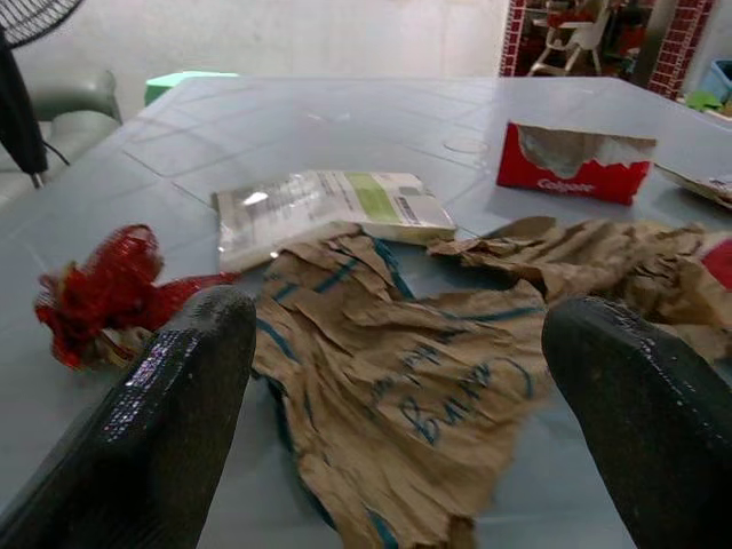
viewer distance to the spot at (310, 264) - 0.206 m.
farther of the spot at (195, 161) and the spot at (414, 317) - The spot at (195, 161).
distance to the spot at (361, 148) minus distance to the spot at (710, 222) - 0.125 m.
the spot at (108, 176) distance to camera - 0.397 m.
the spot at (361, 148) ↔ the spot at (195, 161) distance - 0.163 m.
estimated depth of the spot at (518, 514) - 0.154 m.
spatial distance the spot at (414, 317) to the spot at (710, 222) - 0.301 m.
